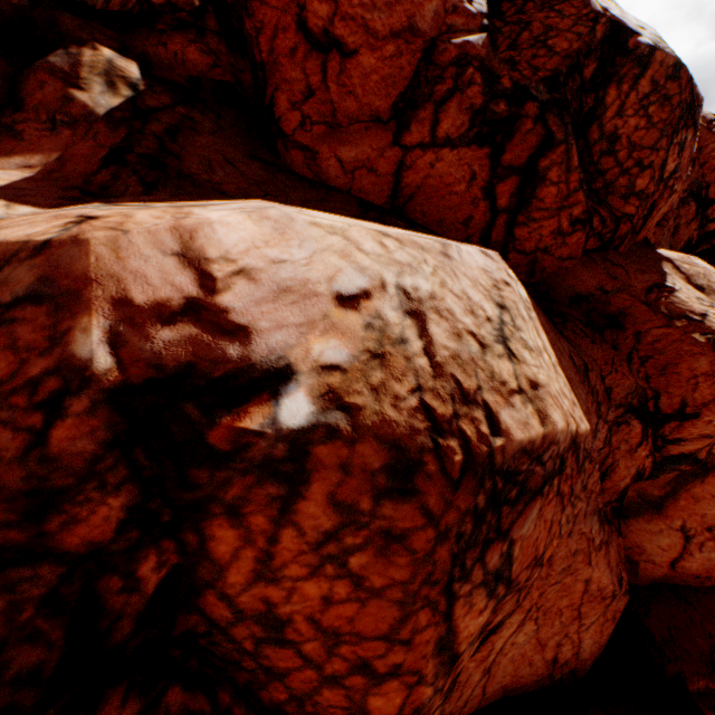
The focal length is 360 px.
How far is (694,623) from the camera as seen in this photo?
1537 centimetres

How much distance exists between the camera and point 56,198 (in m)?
6.75

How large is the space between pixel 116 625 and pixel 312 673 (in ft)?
7.74

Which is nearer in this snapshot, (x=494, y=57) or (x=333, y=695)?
(x=333, y=695)

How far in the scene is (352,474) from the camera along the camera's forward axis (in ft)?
11.8

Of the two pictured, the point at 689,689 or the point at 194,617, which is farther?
the point at 689,689

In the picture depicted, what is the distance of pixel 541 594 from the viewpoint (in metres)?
9.88

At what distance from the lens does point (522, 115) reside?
10.1 metres

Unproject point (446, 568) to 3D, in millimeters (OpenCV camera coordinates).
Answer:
(1032, 2446, 4152)

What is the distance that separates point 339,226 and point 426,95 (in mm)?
7552

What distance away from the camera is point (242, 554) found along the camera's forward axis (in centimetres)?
387

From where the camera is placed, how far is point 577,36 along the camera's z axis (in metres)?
10.3

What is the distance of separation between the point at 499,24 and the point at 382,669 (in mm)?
15558

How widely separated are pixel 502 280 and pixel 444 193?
5.82 m

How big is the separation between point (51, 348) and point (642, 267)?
647 inches

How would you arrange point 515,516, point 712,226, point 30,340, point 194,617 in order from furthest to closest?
point 712,226
point 515,516
point 194,617
point 30,340

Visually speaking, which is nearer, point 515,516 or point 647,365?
point 515,516

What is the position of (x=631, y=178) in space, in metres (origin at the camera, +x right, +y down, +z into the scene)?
(9.27, -6.06, 12.08)

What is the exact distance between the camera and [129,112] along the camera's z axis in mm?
8805

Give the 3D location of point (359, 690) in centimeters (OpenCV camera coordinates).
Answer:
(2, 409, 438)

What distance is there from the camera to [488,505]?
172 inches

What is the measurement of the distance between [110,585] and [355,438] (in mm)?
2843

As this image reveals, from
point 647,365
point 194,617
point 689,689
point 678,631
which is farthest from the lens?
point 678,631
